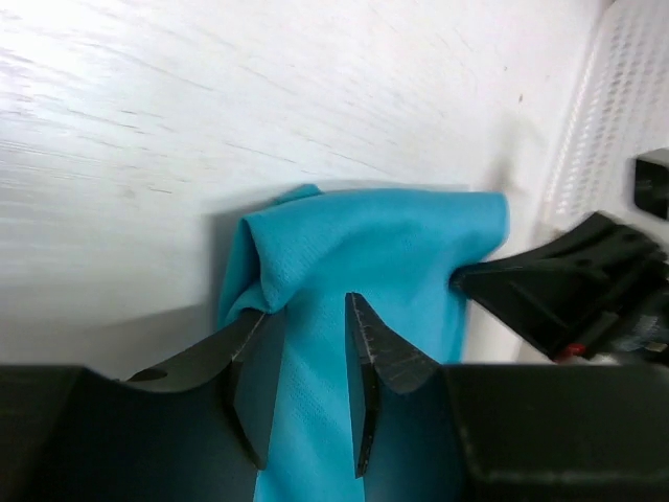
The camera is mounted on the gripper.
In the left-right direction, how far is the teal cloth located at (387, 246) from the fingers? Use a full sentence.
The arm's lateral step to align the jaws with the teal cloth located at (387, 246) is 3.4 centimeters right.
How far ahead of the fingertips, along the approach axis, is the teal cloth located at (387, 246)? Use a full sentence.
Counting only the direction the gripper points, the teal cloth located at (387, 246) is ahead of the jaw tips by 4.6 centimeters.
